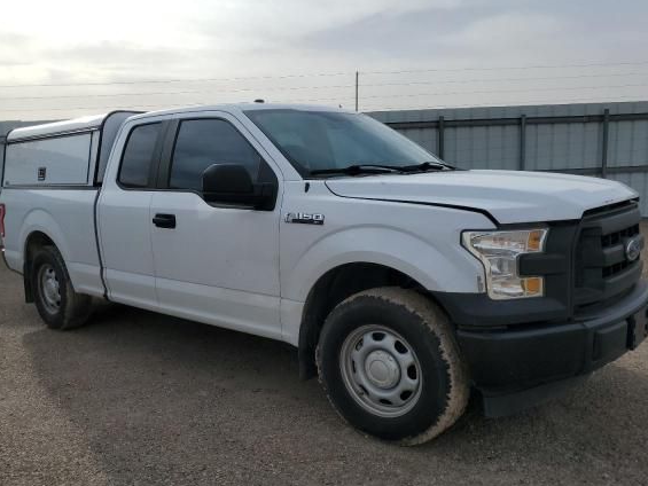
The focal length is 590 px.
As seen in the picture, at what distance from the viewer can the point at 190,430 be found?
11.4ft

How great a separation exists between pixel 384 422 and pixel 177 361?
2.21 metres

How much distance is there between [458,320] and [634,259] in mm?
1232

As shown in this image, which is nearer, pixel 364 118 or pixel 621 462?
pixel 621 462

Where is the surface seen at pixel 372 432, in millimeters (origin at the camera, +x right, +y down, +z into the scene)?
(265, 1042, 3217)

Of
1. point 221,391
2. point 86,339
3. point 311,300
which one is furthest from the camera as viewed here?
point 86,339

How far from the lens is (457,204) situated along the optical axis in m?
2.87

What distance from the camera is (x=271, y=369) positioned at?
178 inches

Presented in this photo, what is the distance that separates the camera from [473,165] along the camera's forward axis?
12876 mm

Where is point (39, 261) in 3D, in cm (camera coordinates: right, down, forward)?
(-279, 19, 579)

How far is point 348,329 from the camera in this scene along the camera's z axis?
3.21 metres

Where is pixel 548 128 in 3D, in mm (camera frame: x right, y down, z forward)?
(4885, -2479, 12800)

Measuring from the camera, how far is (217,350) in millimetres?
5016

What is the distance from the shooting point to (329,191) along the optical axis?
3340 mm

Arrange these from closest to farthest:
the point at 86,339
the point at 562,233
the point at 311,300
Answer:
the point at 562,233, the point at 311,300, the point at 86,339

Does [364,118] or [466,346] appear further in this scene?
[364,118]

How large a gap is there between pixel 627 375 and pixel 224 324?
2.84 m

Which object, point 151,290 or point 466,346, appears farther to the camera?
point 151,290

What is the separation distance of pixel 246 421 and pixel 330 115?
87.9 inches

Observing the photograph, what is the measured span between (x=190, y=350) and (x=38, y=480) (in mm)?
2133

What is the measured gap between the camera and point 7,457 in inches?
126

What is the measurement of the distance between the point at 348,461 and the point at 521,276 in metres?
1.30

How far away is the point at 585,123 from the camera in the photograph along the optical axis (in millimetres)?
12775
